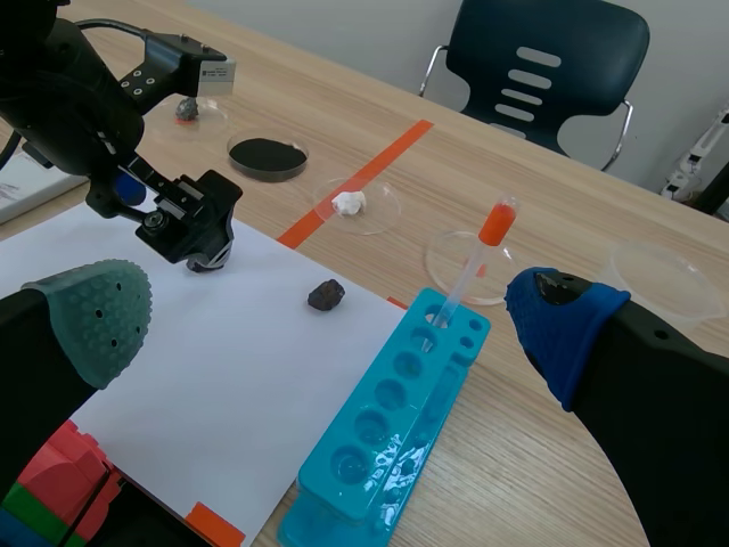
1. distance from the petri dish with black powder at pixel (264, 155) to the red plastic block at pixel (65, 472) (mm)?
Approximately 353 millimeters
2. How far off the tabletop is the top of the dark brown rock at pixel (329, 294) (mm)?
Approximately 22 millimeters
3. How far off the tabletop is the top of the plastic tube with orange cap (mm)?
Approximately 156 millimeters
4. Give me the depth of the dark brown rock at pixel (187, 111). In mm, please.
Approximately 500 millimeters
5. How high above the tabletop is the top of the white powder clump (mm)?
Approximately 15 millimeters
